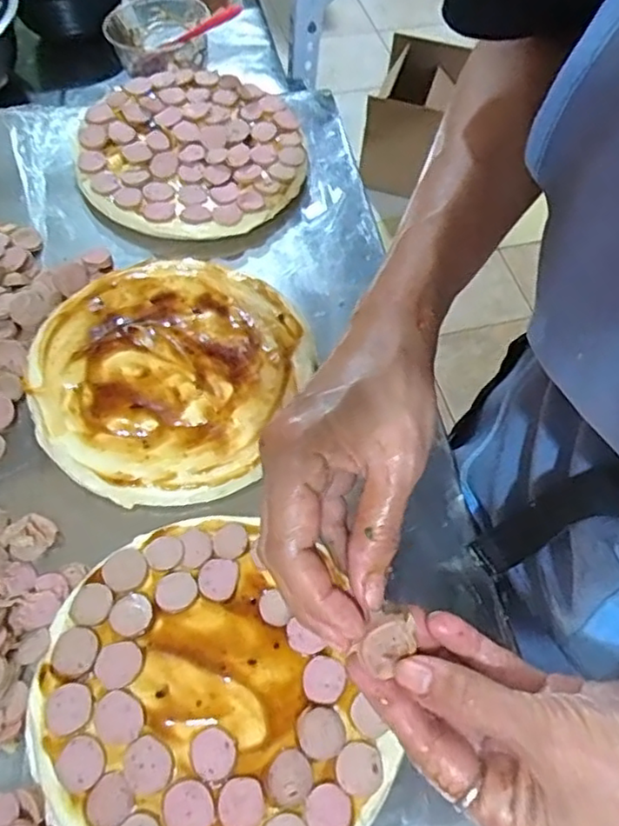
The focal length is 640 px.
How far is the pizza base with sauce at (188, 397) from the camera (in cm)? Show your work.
Opposite edges: (26, 367), (315, 367)
True span ≈ 20.8 cm
Span in pixels = 315 − 26 = 289 px
Distance = focal length × true span ÷ span in pixels = 640 × 20.8 ÷ 289 = 46.1 cm
